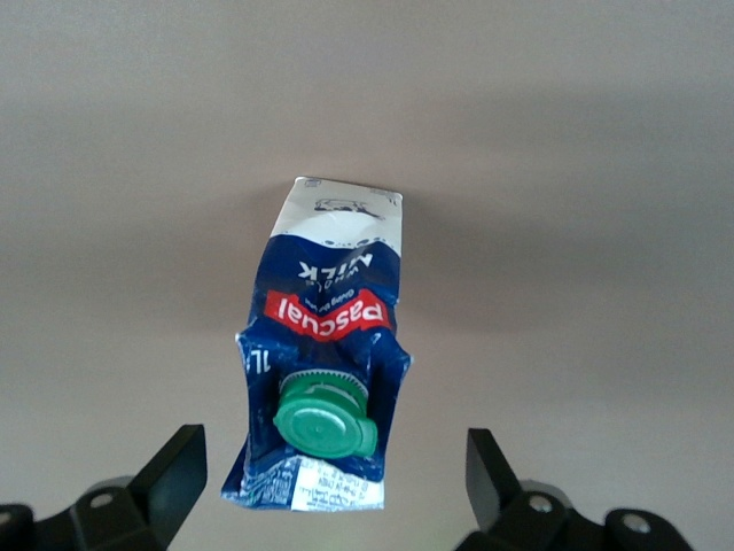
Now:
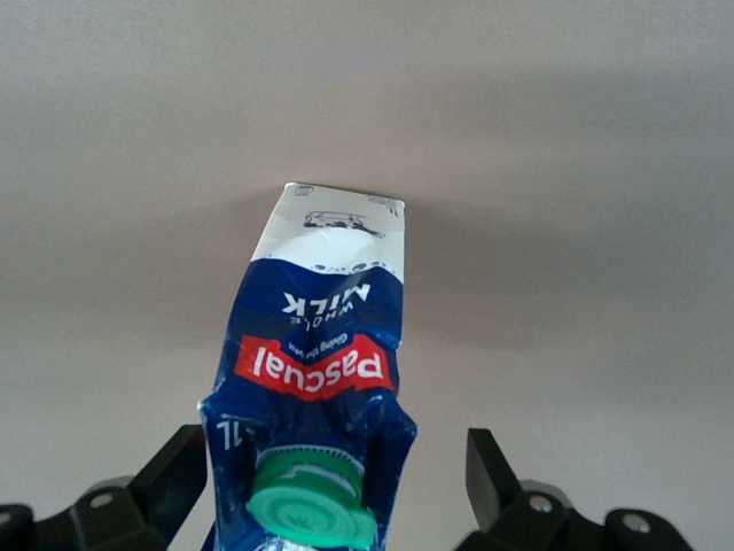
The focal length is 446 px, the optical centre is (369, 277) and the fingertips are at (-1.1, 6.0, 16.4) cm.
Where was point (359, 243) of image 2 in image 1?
[363, 224]
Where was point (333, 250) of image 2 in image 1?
[340, 229]
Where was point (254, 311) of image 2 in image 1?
[275, 274]
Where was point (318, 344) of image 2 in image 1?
[329, 300]
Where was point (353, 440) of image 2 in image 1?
[360, 367]
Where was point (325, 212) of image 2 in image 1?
[332, 200]
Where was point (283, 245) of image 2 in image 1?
[297, 224]
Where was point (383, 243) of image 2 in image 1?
[383, 224]
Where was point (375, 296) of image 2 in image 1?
[377, 263]
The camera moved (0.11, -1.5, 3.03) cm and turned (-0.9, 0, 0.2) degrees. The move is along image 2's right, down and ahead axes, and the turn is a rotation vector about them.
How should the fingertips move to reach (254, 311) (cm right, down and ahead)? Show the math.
Match in image 1: (275, 274)
Lens distortion: small
Without the rotation = (275, 274) rotated by (0.9, 0, -0.2) degrees = (275, 267)
Shift in y = 267 - 311 = -44 px
Pixels from centre = 267 - 277 = -10 px
Depth = (focal length · move down - pixels from centre · move ahead) / shift = (446 · (-1.5) - (-10) · 3.03) / (-44) = (-669 - (-30.3)) / (-44) = -638.7 / (-44) = 14.5 cm
Right of the camera = (x - centre x) · depth / focal length = (254 - 369) · 14.5 / 446 = -3.7 cm
Down from the camera = (y - centre y) · depth / focal length = (311 - 277) · 14.5 / 446 = 1.1 cm
From the fingertips = (right, down, depth) - fingertips = (-3.7, 1.1, 14.5) - (-1.1, 6.0, 16.4) = (-2.6, -4.9, -1.9) cm
Would closing now pinch that exact spot? no
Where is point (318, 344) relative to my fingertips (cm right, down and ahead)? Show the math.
Match in image 1: (329, 300)
Lens distortion: small
Without the rotation = (329, 300) rotated by (0.9, 0, -0.2) degrees = (329, 293)
Shift in y = 293 - 344 = -51 px
Pixels from centre = 293 - 277 = 16 px
Depth = (focal length · move down - pixels from centre · move ahead) / shift = (446 · (-1.5) - 16 · 3.03) / (-51) = (-669 - 48.48) / (-51) = -717.48 / (-51) = 14.1 cm
Right of the camera = (x - centre x) · depth / focal length = (318 - 369) · 14.1 / 446 = -1.6 cm
Down from the camera = (y - centre y) · depth / focal length = (344 - 277) · 14.1 / 446 = 2.1 cm
From the fingertips = (right, down, depth) - fingertips = (-1.6, 2.1, 14.1) - (-1.1, 6.0, 16.4) = (-0.5, -3.9, -2.3) cm
Would closing now pinch that exact spot? no
